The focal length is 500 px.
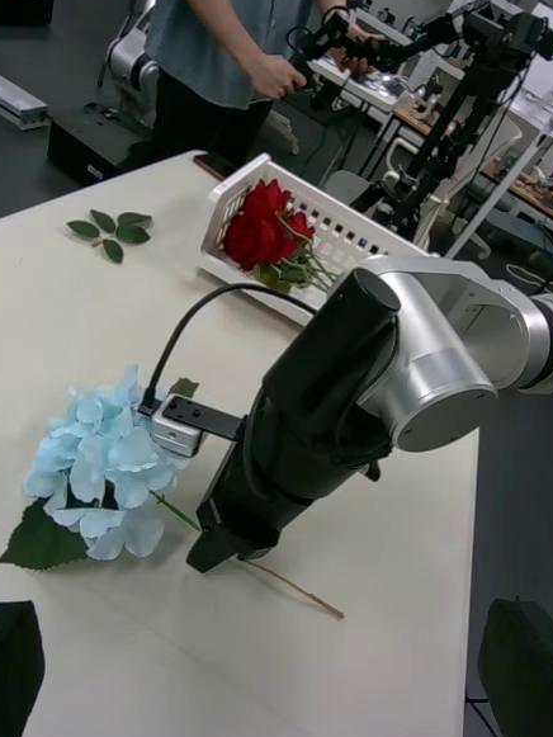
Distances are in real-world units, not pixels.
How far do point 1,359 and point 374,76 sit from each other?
290.3cm

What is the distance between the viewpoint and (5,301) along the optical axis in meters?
0.55

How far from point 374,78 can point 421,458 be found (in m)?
2.72

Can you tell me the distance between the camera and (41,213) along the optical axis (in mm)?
687

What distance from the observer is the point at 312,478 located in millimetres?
335

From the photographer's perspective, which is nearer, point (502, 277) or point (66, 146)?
point (66, 146)

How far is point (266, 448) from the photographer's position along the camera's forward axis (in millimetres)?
332

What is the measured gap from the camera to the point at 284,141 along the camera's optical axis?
3742mm

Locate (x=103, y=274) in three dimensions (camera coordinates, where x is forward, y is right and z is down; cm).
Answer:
(65.5, -23.0, -12.5)

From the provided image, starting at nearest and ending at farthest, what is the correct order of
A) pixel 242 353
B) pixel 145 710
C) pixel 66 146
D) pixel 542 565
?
pixel 145 710
pixel 242 353
pixel 542 565
pixel 66 146

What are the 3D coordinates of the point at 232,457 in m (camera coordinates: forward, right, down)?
(0.366, -0.032, 0.065)

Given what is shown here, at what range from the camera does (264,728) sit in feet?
1.22

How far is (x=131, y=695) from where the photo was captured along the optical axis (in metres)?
0.35

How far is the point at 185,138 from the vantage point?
131.0cm

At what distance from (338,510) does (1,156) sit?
2241mm

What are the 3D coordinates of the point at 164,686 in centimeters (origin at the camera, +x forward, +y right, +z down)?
(36.2, -8.3, 23.6)

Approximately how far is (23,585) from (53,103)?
2.99 m

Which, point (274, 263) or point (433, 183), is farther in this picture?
point (433, 183)

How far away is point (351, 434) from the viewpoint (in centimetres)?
30.8

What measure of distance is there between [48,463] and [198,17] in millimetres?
1059

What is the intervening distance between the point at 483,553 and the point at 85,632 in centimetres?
167.3

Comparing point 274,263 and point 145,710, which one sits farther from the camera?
point 274,263

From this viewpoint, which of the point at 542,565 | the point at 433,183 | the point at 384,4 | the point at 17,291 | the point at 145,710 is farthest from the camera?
the point at 384,4
